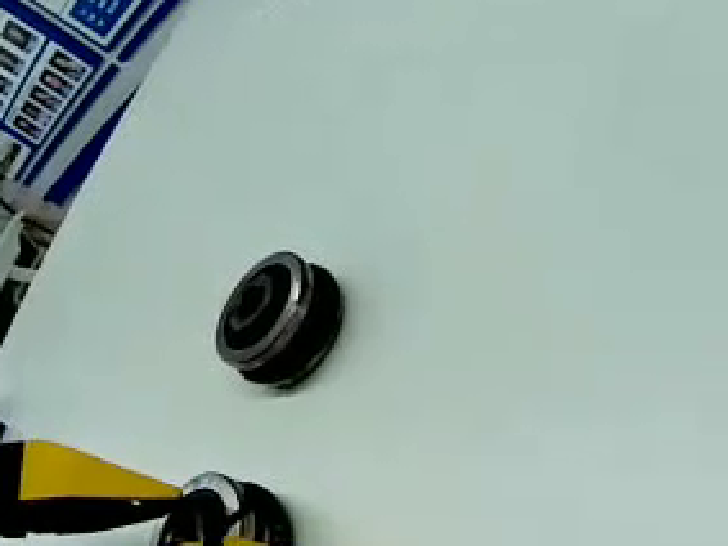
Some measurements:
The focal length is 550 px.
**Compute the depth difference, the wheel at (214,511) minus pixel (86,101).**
-267.5 centimeters.

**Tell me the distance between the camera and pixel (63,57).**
252.8 centimeters.

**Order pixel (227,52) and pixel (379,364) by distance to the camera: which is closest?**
Pixel (379,364).

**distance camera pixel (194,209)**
31.9 centimeters.

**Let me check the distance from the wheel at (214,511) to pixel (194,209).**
22.6 centimeters.

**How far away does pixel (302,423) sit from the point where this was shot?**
15.5 centimeters.

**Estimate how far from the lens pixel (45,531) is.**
12.5 centimeters.

